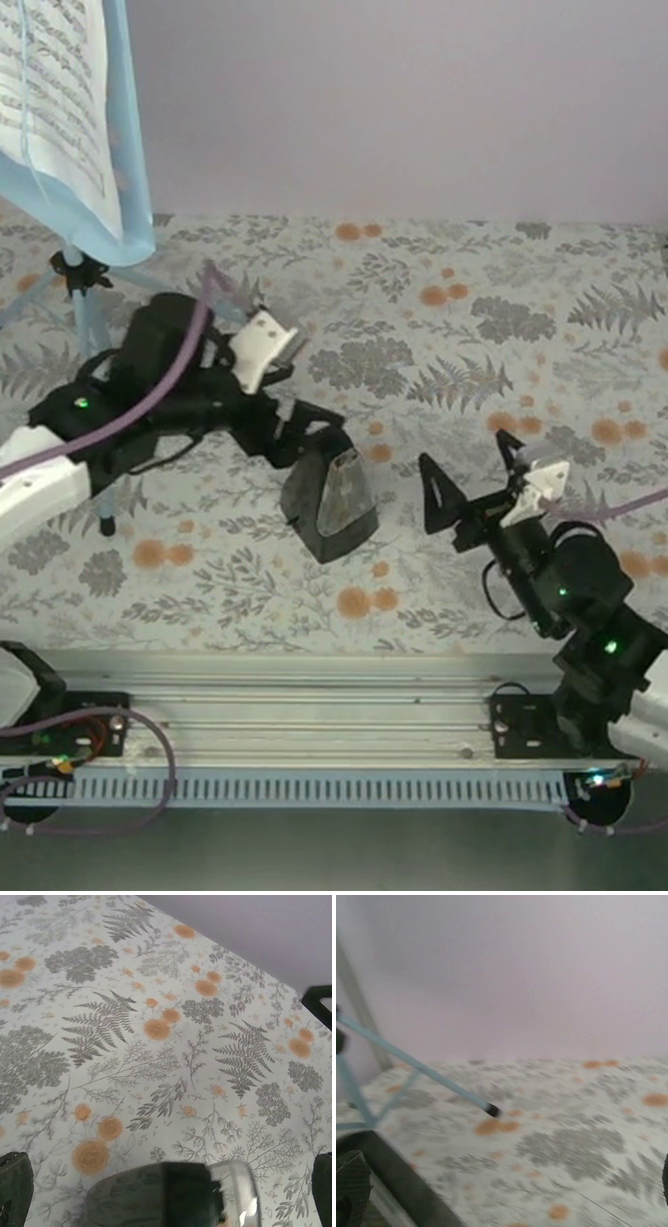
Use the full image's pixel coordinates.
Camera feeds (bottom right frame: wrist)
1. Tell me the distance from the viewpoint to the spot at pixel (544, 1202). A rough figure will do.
Around 14 inches.
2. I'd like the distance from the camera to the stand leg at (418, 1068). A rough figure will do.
Around 19 inches.
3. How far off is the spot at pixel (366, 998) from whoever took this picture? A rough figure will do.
Around 35 inches.
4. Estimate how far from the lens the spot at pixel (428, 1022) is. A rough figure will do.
Around 32 inches.
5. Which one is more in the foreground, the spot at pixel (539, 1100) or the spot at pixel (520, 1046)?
The spot at pixel (539, 1100).
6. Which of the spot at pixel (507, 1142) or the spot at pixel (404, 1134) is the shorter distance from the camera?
The spot at pixel (507, 1142).
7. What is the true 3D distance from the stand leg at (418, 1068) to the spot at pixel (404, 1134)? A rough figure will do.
Around 6 inches.
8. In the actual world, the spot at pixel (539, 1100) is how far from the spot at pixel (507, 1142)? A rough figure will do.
Around 5 inches.
